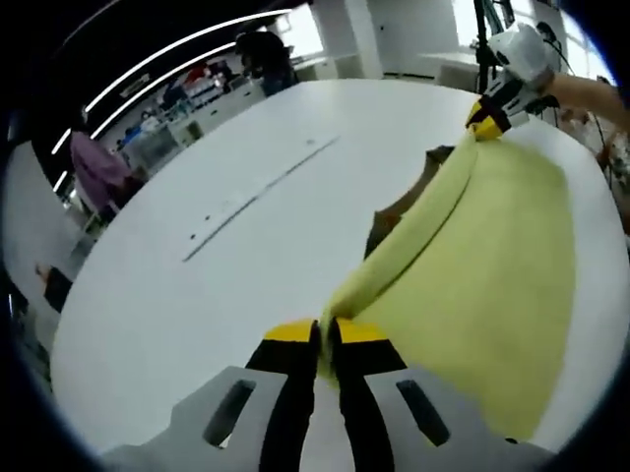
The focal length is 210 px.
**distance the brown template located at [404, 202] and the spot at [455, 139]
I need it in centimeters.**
About 16.5 cm.

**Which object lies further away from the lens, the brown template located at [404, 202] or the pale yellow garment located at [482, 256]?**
The brown template.

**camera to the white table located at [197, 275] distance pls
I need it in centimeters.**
About 19.1 cm.

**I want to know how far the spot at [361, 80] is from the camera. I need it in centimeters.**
About 59.3 cm.

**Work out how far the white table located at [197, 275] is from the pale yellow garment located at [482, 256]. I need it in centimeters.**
About 26.7 cm.

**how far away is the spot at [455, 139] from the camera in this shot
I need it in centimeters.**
About 23.8 cm.

